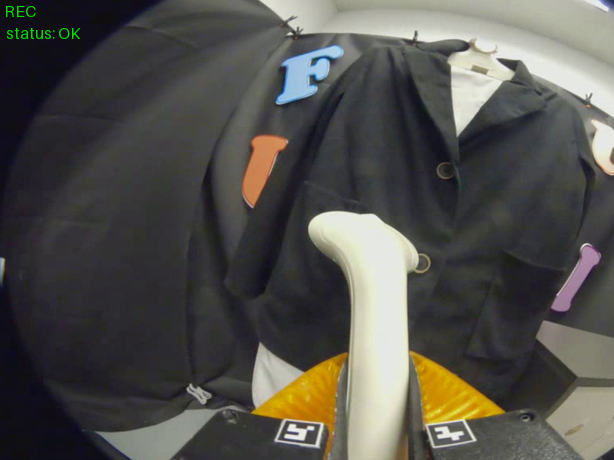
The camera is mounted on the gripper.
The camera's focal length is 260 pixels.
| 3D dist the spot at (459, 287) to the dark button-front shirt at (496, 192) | 0.11 m |
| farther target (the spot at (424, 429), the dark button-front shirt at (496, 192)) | The dark button-front shirt at (496, 192) |
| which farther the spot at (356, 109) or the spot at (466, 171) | The spot at (356, 109) |
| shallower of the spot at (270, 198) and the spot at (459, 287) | The spot at (459, 287) |
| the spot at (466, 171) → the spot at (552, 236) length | 0.12 m |
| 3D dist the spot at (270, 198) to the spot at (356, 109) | 0.14 m |
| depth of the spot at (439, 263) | 0.20 m |
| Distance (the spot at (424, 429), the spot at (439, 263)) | 0.17 m |
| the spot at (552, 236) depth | 0.16 m |
